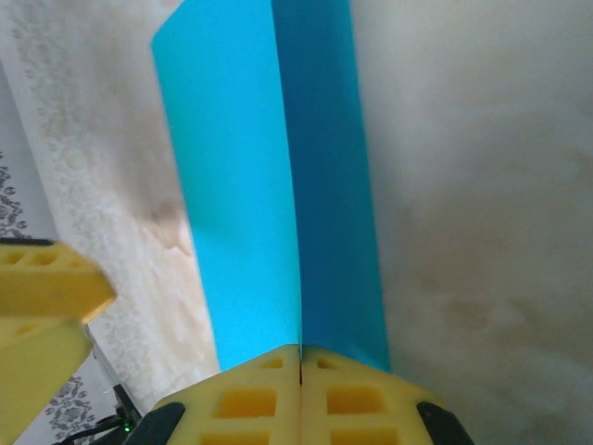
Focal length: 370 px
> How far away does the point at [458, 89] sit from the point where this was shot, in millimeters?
61
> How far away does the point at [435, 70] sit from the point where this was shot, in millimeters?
63
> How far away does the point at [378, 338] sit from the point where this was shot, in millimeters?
90
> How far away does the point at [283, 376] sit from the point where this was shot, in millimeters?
73
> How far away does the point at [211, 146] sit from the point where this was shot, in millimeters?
123
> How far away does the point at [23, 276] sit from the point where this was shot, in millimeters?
140
